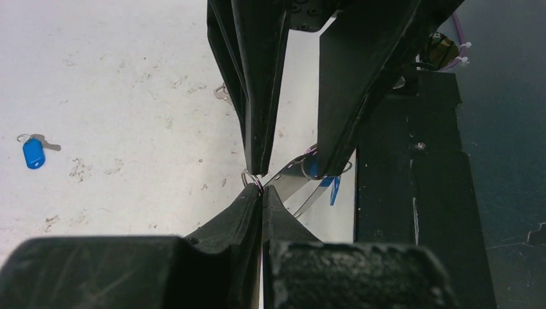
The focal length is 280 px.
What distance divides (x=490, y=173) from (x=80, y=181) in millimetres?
505

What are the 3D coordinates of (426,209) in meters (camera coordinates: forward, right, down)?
(0.315, 0.177, 0.059)

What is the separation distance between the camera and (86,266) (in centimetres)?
3.1

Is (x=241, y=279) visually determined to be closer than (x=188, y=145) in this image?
Yes

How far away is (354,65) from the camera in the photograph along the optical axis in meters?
0.12

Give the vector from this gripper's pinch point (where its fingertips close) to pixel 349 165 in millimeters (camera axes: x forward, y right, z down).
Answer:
(190, 101, -8)

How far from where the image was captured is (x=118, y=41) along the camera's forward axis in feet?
1.54

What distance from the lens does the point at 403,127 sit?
14.43 inches

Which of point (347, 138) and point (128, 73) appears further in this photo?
point (128, 73)

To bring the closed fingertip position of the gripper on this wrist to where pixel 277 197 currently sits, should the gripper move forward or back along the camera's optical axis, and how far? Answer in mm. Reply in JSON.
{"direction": "back", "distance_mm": 29}

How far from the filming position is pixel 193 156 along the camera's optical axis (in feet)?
1.18

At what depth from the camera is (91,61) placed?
17.68 inches

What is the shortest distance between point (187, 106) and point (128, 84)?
0.11m

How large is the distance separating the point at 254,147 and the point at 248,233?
0.04 m

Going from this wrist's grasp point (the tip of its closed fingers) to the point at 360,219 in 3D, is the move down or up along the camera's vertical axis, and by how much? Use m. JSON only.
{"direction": "down", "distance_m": 0.053}

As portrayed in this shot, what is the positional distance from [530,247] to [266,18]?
0.37m

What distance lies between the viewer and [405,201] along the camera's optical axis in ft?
1.05

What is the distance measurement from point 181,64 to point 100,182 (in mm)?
214

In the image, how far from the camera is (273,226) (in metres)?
0.09

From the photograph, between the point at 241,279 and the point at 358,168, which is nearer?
the point at 241,279

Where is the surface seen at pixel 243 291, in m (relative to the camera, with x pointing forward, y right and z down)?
(0.079, -0.008, 0.038)

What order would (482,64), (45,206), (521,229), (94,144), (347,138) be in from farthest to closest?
(482,64)
(94,144)
(45,206)
(521,229)
(347,138)

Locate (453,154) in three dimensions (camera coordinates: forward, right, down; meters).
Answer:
(0.345, 0.228, -0.004)

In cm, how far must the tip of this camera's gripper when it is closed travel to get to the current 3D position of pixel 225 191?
19.4

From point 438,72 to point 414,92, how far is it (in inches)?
2.35

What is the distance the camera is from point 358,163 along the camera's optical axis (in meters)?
0.35

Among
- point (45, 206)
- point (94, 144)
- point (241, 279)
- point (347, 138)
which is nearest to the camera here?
point (241, 279)
